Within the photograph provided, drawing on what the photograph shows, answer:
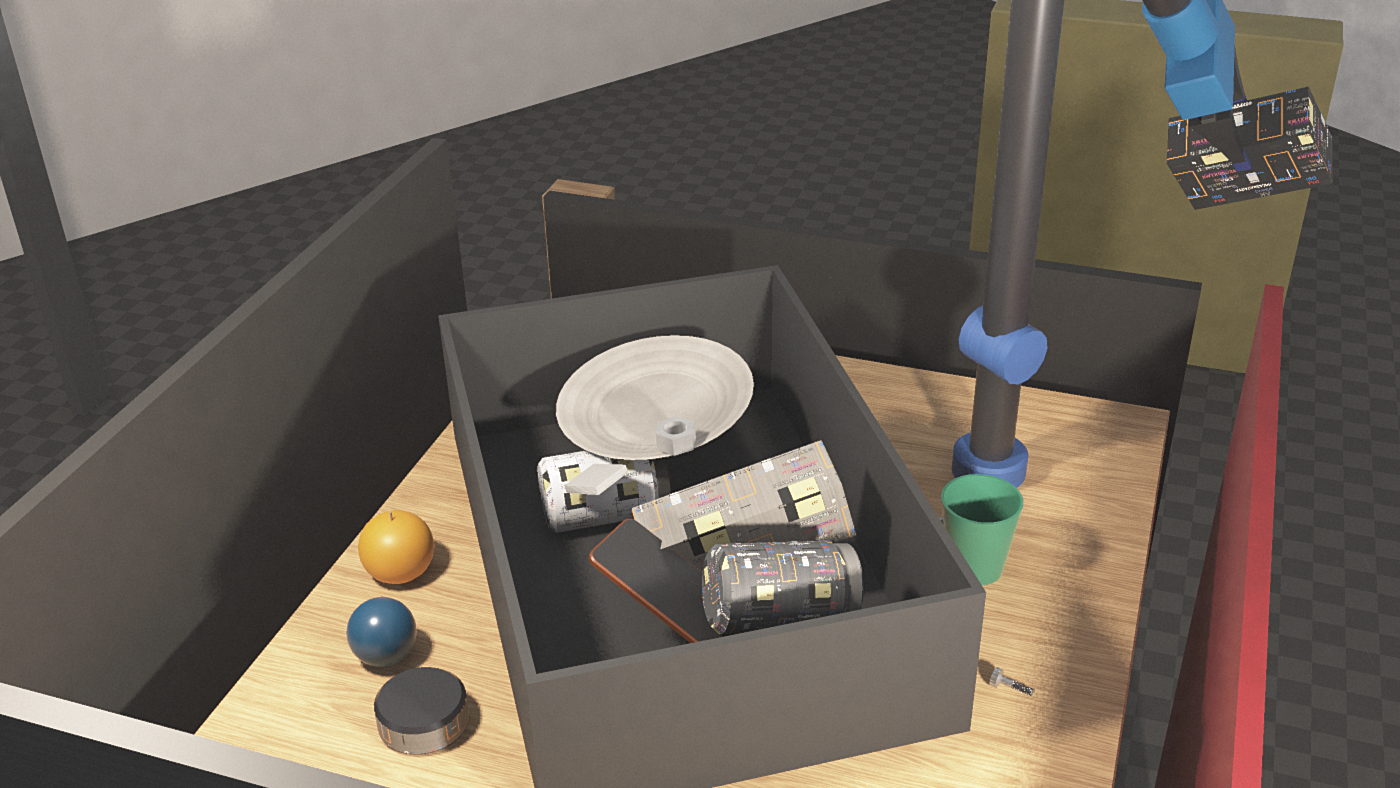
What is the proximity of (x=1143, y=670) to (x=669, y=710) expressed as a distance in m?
1.471

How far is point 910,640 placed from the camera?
1.312 m

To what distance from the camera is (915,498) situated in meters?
1.415

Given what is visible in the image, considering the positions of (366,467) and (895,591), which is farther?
(366,467)

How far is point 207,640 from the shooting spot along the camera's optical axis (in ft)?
5.358

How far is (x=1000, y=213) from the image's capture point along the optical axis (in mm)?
1519

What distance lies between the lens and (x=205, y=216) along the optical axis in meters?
3.953

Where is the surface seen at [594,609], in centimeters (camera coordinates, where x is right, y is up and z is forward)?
(-10.7, -21.9, 154.1)

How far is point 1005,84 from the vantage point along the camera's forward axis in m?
1.452

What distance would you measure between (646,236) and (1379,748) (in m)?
1.421

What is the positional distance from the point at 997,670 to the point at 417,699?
21.45 inches

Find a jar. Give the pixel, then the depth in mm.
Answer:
[608,502], 1606 mm

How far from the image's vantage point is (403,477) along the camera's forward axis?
200.9 centimetres

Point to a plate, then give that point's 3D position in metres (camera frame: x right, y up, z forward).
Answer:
(651, 393), at (-0.054, 0.001, 1.697)

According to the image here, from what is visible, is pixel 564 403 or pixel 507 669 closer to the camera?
pixel 507 669

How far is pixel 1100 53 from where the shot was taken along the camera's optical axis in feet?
9.769

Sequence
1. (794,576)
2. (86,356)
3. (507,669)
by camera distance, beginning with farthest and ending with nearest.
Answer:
(86,356) → (507,669) → (794,576)

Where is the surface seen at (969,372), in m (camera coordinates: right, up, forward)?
(0.345, 0.028, 1.938)

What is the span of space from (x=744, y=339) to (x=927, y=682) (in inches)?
23.25
